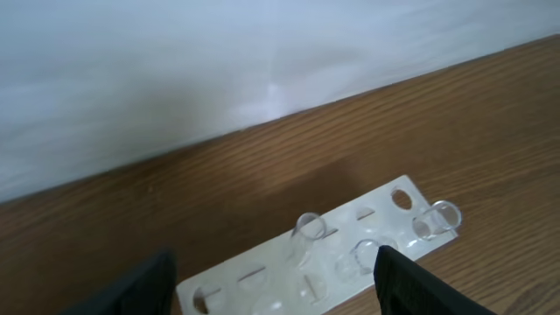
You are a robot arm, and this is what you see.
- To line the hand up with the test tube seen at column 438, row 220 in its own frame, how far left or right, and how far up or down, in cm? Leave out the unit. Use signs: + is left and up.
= (-10.5, -4.2)
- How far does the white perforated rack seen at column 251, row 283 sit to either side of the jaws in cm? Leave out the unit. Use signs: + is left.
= 1.6
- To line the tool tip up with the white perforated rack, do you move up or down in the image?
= down
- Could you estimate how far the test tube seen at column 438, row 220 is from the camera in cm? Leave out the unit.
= 18.3
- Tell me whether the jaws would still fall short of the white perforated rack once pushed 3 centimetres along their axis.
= yep
